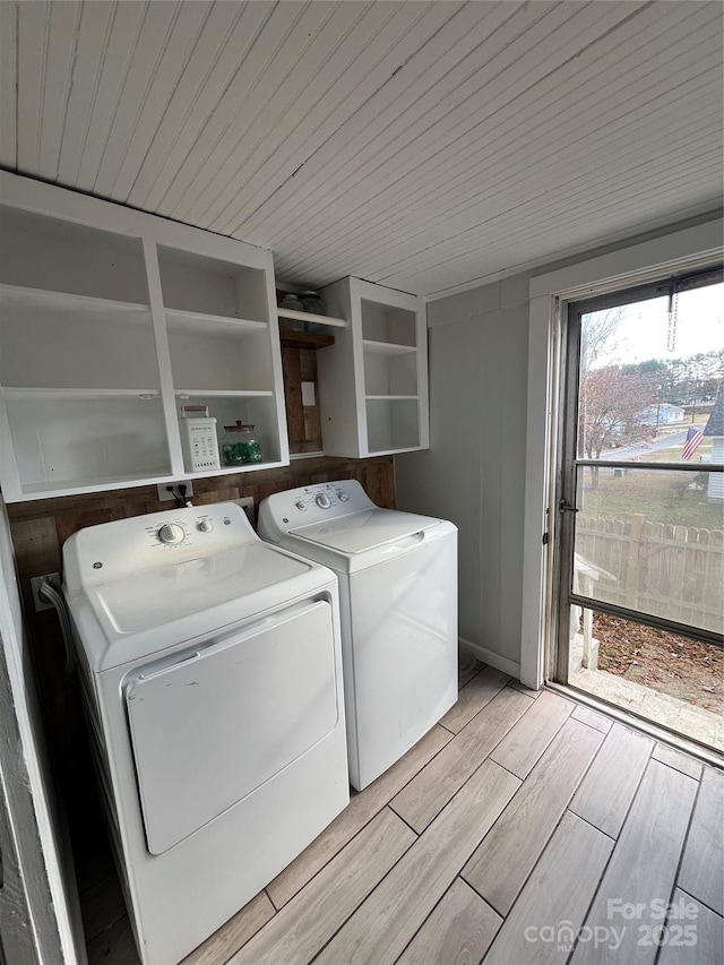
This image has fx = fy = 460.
Say which is more distant from the camera: the dryer control panel near column 154, row 541 or the white cabinet near column 373, row 373.
The white cabinet.

Quick one: depth of pixel column 365, row 784?
Around 1.53 metres.

Could you check if pixel column 713, row 797 is closer to the camera than 2.5 metres? Reply YES or NO.
YES.

depth of pixel column 578, row 395 relative to pixel column 141, row 782, how much more
Around 0.72 metres.

How far apart, point to point, are the white cabinet near column 373, row 373 and the dryer control panel near column 154, row 541?
Around 1.26 metres.

